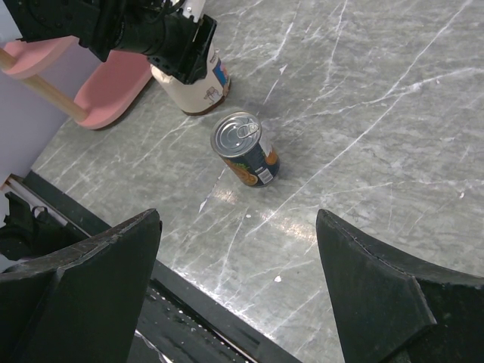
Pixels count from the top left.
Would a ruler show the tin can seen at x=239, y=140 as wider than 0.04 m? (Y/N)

Y

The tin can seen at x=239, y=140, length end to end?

In real life, the tin can seen at x=239, y=140 is about 0.122 m long.

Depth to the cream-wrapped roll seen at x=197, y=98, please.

Looking through the camera, the cream-wrapped roll seen at x=197, y=98 is about 0.560 m away.

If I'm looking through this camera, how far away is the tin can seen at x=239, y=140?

Relative to the camera, the tin can seen at x=239, y=140 sits at a depth of 0.403 m.

